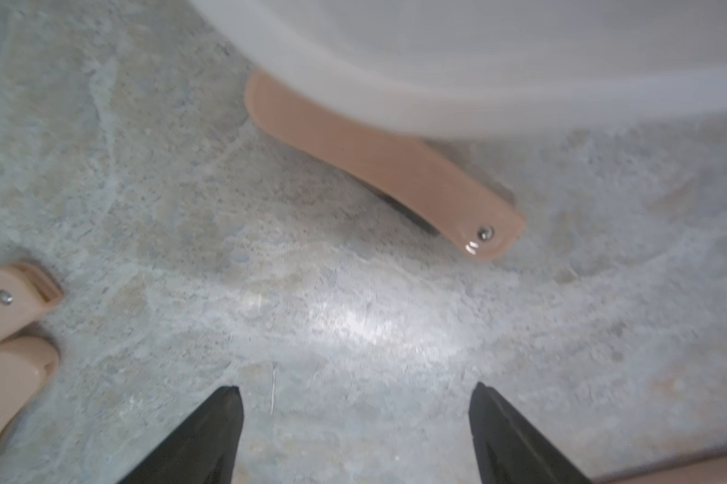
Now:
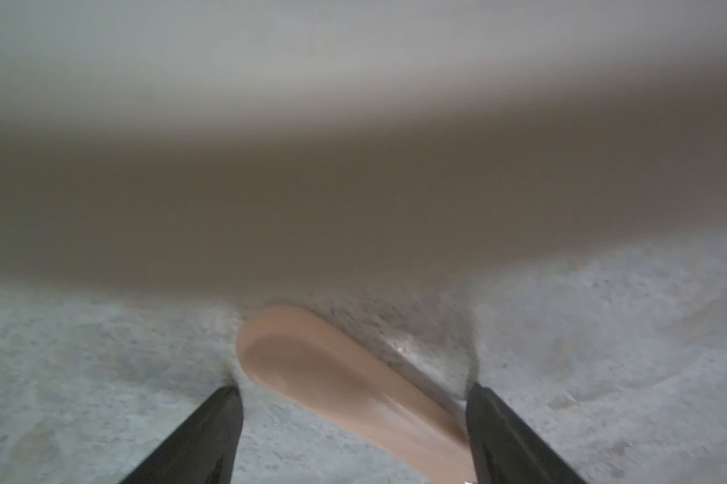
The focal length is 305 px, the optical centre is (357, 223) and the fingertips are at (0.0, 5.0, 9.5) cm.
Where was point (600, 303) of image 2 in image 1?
[595, 179]
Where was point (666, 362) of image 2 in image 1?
[654, 239]
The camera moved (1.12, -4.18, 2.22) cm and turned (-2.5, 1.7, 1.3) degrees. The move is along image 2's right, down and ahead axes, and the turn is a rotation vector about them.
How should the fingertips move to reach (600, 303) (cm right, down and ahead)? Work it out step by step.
In image 1: (595, 179)
Lens distortion: small
Without the rotation = (595, 179) rotated by (2.5, -1.7, -1.3) degrees = (581, 161)
Parallax in y = 161 - 303 = -142 px
Pixels from centre = 161 - 223 = -62 px
Depth = (focal length × move down - pixels from centre × move ahead) / parallax = (305 × (-4.18) - (-62) × 2.22) / (-142) = (-1274.9 - (-137.64)) / (-142) = -1137.26 / (-142) = 8.0 cm
Right of the camera ≈ 6.4 cm
Down from the camera ≈ 1.9 cm
From the fingertips = (right, down, depth) - fingertips = (6.4, 1.9, 8.0) - (0.0, 5.0, 9.5) = (6.4, -3.1, -1.5) cm
Is that point where the fingertips would close? no
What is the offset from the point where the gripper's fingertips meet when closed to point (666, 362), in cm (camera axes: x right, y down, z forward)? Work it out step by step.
In image 1: (654, 239)
Lens distortion: small
Without the rotation = (654, 239) rotated by (2.5, -1.7, -1.3) degrees = (637, 219)
Parallax in y = 219 - 362 = -143 px
Pixels from centre = 219 - 223 = -4 px
Depth = (focal length × move down - pixels from centre × move ahead) / parallax = (305 × (-4.18) - (-4) × 2.22) / (-143) = (-1274.9 - (-8.88)) / (-143) = -1266.02 / (-143) = 8.9 cm
Right of the camera ≈ 9.1 cm
Down from the camera ≈ 3.7 cm
From the fingertips = (right, down, depth) - fingertips = (9.1, 3.7, 8.9) - (0.0, 5.0, 9.5) = (9.1, -1.3, -0.6) cm
Is that point where the fingertips would close? no
